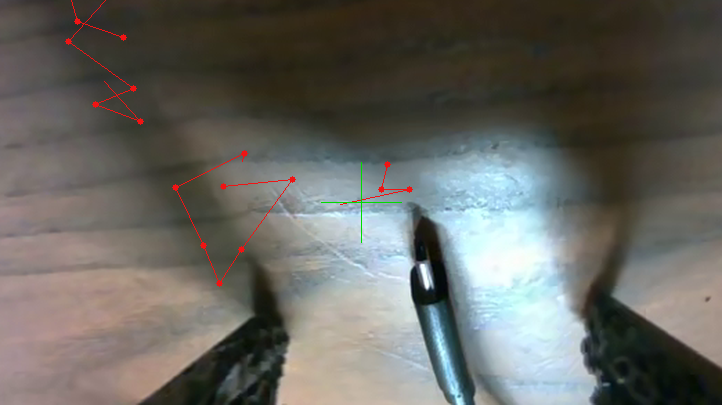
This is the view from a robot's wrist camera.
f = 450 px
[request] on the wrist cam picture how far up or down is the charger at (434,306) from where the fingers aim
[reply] Up by 1.9 centimetres
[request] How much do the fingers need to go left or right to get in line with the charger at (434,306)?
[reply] Right by 0.3 centimetres
